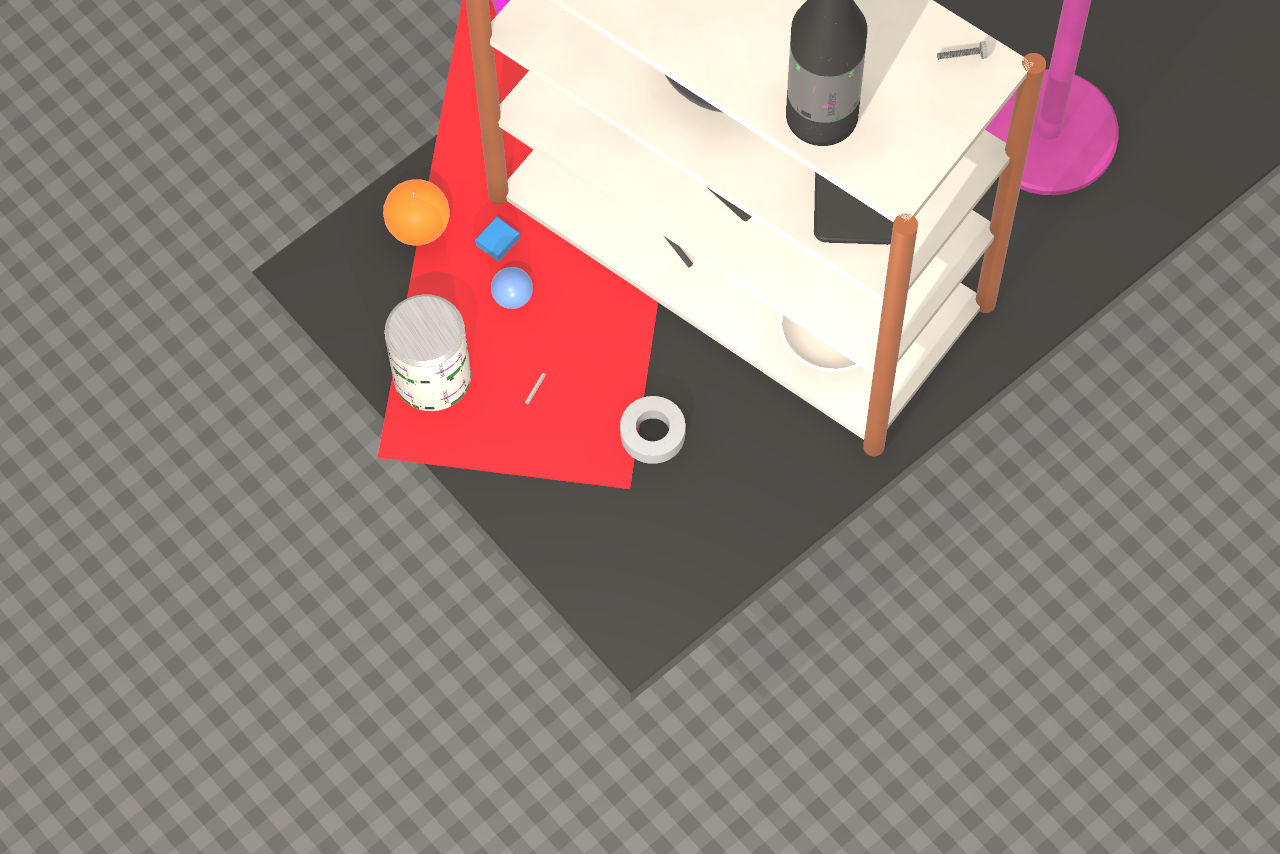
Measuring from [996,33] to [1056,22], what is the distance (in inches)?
2.43

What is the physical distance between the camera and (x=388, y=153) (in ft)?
13.637

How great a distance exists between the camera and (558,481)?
3.025 metres

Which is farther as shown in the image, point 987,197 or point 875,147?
point 987,197

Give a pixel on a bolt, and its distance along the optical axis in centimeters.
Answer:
(965, 52), 266.1 centimeters

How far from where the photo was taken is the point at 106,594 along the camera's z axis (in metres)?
3.919

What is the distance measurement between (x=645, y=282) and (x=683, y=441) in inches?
6.64

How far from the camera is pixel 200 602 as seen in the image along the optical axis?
3.914m

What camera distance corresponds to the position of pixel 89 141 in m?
4.168

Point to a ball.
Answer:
(511, 287)

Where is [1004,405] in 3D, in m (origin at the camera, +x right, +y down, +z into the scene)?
(0.455, -0.027, 4.006)

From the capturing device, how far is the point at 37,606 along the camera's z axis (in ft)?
12.841

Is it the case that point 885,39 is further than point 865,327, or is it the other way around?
point 865,327

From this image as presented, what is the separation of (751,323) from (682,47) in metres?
0.459

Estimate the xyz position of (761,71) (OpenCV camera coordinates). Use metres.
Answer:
(0.101, -0.295, 2.667)

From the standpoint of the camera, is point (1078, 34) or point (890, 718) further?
point (890, 718)

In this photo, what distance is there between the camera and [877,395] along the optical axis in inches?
114.27

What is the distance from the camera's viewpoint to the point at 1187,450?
13.056 ft

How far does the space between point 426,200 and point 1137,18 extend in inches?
29.22
